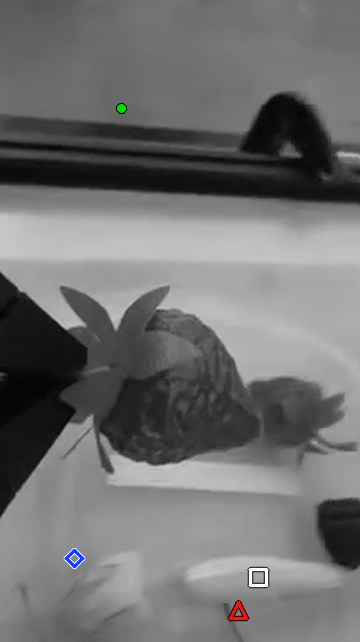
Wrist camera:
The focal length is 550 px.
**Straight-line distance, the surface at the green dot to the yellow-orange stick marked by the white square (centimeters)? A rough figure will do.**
149

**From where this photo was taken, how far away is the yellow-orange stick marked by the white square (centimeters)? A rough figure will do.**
20

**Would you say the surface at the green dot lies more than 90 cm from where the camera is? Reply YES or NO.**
YES

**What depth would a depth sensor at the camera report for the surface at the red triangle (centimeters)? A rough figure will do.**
21

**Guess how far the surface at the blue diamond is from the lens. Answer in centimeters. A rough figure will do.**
20

